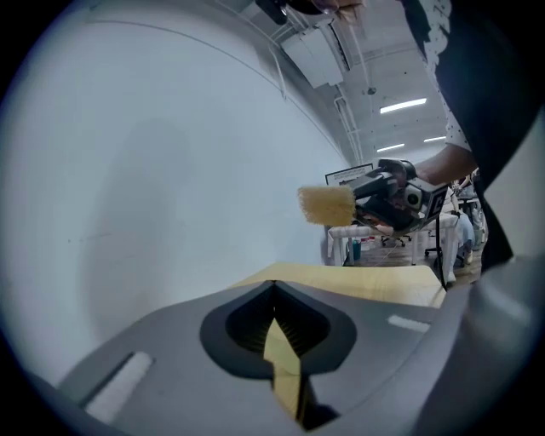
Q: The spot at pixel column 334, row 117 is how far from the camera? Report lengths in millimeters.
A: Looks like 2452 millimeters.
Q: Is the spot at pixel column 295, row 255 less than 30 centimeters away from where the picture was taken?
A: No
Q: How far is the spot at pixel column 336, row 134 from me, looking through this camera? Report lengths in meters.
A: Around 2.856 meters.
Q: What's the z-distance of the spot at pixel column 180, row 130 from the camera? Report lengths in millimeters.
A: Somewhere near 333 millimeters.
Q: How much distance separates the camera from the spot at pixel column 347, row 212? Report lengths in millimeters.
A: About 170 millimeters.
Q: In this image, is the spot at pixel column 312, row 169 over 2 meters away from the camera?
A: No
